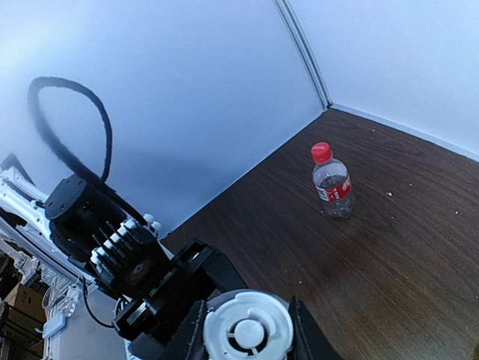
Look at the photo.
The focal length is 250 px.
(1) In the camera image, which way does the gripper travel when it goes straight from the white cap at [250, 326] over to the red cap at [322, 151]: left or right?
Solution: right
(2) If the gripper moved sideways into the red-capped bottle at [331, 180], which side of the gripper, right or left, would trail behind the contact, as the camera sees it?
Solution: left
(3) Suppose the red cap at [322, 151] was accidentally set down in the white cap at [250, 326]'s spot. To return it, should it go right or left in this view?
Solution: right
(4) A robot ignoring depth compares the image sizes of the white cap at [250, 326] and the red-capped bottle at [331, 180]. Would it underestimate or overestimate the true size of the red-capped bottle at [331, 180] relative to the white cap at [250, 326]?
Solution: underestimate
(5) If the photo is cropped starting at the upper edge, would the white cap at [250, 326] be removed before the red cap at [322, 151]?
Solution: no
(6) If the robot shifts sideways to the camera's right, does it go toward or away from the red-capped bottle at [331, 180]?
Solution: toward
